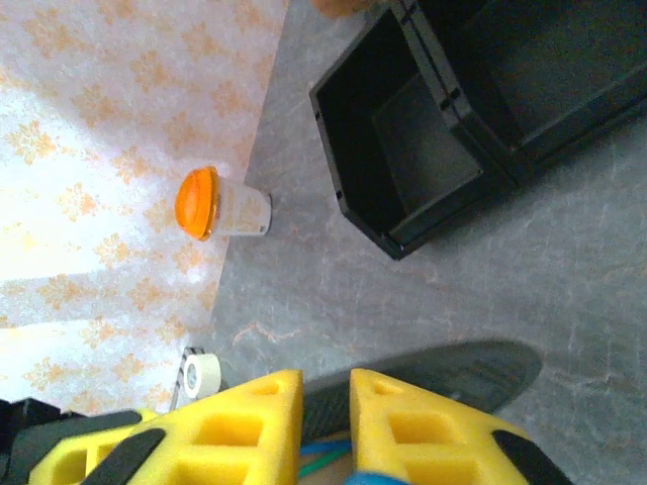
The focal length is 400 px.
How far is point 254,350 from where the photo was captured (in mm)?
564

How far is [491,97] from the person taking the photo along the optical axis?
0.29m

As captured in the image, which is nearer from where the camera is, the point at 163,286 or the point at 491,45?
the point at 491,45

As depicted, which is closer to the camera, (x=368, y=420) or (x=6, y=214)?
(x=368, y=420)

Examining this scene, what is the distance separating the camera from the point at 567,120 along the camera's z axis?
236 millimetres

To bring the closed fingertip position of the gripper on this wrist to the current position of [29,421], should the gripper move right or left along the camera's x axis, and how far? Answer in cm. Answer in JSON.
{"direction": "left", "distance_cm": 12.7}

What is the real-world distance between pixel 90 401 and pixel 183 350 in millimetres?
171

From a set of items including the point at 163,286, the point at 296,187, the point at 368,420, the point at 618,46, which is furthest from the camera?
the point at 163,286

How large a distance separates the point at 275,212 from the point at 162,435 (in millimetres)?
506

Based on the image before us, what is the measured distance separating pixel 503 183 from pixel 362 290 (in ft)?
0.62

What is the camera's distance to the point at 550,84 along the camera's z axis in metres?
0.29

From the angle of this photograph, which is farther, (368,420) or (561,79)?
(561,79)

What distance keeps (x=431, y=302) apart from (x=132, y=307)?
21.41 inches

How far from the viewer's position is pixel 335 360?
0.43 metres

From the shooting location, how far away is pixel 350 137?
38.1 centimetres

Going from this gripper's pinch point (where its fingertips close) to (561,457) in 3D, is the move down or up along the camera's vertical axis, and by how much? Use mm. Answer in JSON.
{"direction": "down", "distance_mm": 108}

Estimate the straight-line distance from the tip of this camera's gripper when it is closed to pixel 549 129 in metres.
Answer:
0.23

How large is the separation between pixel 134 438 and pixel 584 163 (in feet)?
0.98

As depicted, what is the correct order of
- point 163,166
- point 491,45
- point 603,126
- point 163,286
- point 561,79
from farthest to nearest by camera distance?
point 163,286
point 163,166
point 491,45
point 561,79
point 603,126

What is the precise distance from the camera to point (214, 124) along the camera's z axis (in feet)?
2.19

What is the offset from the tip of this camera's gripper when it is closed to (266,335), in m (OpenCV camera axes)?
(-0.084, 0.098, 0.449)

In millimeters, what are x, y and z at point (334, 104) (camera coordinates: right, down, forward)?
(6, -133, 390)

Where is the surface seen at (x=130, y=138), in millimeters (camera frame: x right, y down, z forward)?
(-300, -153, 600)

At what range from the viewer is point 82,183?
57.9cm

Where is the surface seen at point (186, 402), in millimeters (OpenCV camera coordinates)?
(-257, 298, 717)

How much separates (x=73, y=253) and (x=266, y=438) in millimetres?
656

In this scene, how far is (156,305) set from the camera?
70.1cm
